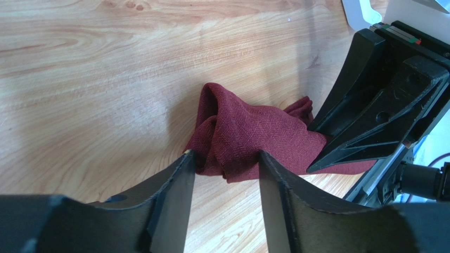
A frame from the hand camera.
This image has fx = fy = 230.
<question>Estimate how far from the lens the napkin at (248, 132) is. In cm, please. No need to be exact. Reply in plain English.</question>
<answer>I'd estimate 15cm.</answer>
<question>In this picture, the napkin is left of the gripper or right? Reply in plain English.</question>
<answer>Right, that's it.</answer>
